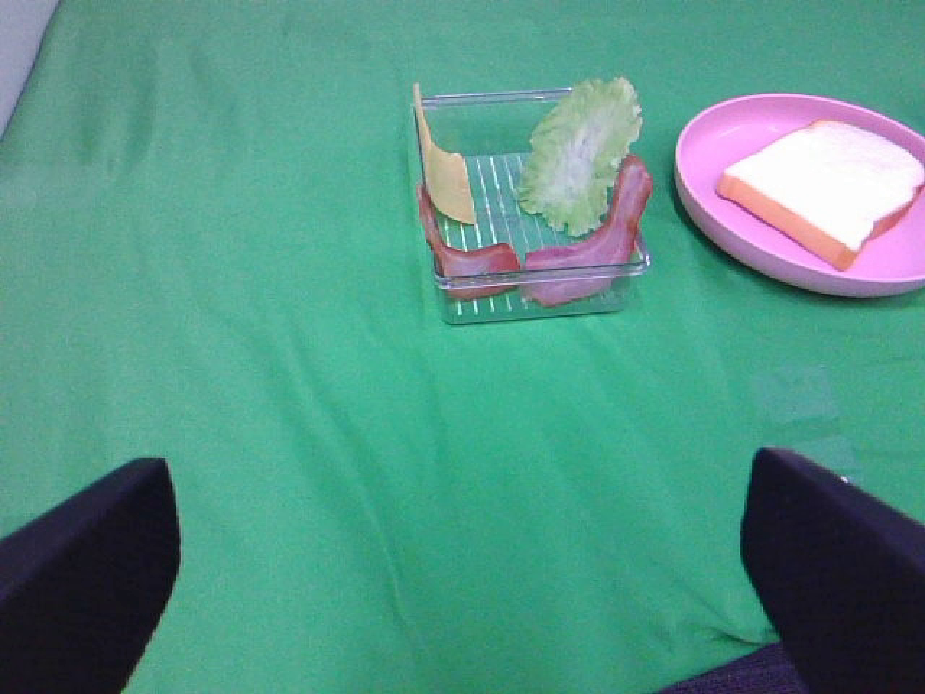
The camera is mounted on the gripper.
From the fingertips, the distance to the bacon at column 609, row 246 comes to 15 in.
